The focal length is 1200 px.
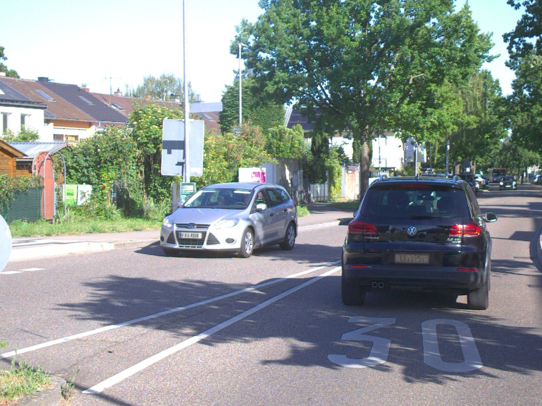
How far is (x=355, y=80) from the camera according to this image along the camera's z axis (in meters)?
55.1

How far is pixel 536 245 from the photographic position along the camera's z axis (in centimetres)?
2797

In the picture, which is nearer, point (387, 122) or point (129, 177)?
point (129, 177)

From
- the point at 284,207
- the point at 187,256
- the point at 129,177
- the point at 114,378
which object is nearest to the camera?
the point at 114,378

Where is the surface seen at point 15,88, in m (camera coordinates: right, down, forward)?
(-16.11, -7.21, 76.23)

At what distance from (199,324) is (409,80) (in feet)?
153

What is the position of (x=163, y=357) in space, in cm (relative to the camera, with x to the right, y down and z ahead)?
(-91, 130, 1021)

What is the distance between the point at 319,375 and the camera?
9.67 m

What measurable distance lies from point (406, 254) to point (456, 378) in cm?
457

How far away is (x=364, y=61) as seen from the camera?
2197 inches

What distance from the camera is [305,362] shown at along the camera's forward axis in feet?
33.2

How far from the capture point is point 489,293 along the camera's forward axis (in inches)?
571

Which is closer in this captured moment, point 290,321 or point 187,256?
point 290,321

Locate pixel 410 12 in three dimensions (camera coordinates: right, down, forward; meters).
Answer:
(6.50, -8.86, 55.96)

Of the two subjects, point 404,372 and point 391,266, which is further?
point 391,266

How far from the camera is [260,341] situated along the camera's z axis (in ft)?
37.6

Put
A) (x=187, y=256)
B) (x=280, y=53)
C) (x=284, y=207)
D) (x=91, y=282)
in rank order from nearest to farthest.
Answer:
1. (x=91, y=282)
2. (x=187, y=256)
3. (x=284, y=207)
4. (x=280, y=53)

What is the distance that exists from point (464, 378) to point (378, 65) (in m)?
46.8

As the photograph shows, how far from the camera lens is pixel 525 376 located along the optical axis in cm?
974

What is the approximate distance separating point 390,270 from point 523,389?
5.18 metres

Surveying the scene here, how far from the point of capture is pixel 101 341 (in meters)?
11.2

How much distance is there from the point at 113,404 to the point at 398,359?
10.2 feet

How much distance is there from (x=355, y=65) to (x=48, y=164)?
78.4ft
